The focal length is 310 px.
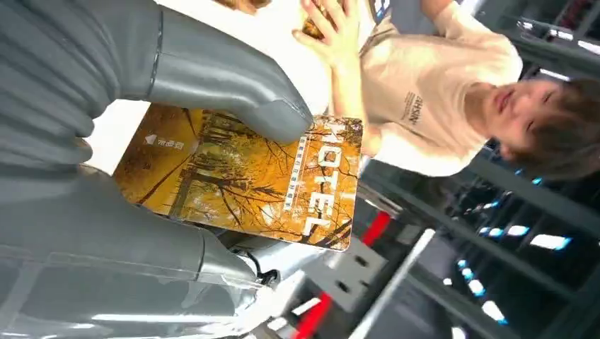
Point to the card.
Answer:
(247, 176)

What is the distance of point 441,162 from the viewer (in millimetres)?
773

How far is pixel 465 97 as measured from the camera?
0.740 m

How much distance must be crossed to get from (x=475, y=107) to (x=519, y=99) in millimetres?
120

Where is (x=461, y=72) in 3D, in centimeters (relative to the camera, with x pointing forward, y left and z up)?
(76.6, -40.6, 25.1)

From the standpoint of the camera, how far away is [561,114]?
539 millimetres

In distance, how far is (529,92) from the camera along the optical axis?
1.897 ft

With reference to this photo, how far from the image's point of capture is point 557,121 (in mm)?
542

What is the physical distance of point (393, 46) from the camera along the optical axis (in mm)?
860

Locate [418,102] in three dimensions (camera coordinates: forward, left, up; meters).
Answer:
(0.816, -0.315, 0.185)

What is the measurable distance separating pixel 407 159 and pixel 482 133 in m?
0.181

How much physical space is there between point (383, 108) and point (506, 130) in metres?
0.335

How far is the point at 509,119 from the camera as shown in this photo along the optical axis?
60.6 cm

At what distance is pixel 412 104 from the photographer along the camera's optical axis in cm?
82.4

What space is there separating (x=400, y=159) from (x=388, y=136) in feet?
0.232
